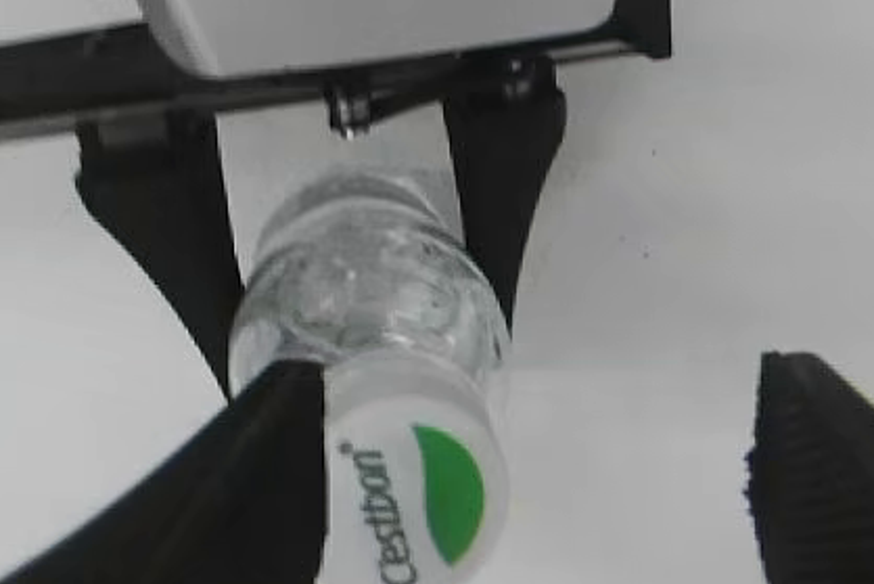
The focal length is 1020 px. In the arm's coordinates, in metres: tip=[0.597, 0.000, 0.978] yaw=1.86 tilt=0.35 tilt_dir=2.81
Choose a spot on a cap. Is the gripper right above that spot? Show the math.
Cap: pixel (419, 509)
Where the gripper would land: (454, 300)
Offset right in the picture ≈ -0.013 m
Offset up in the picture ≈ -0.018 m
Picture right, in the arm's axes = (cos(yaw), sin(yaw)) = (cos(1.86), sin(1.86)) = (-0.285, 0.958)
Picture up, in the arm's axes = (-sin(yaw), cos(yaw)) = (-0.958, -0.285)
Move = offset right * picture right + offset up * picture up = -0.013 * (-0.285, 0.958) + (-0.018) * (-0.958, -0.285) = (0.021, -0.007) m
Goal = tip + move = (0.597, 0.000) + (0.021, -0.007) = (0.618, -0.007) m
Distance to move = sqrt(0.021^2 + (-0.007)^2) = 0.022 m
Lined up (within 0.02 m)? 0.022 >= 0.02, so no
